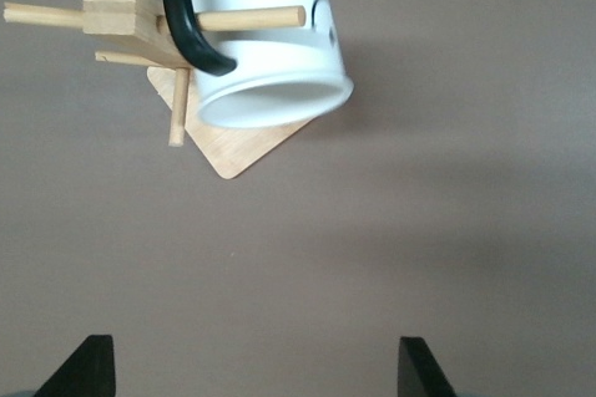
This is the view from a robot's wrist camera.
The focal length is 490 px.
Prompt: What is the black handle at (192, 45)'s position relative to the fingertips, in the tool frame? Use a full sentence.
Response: Relative to the jaws and in their own frame, the black handle at (192, 45) is 0.036 metres to the left, 0.122 metres up and 0.083 metres forward.

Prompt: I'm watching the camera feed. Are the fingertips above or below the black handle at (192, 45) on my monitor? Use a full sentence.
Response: In the shot, the fingertips are below the black handle at (192, 45).

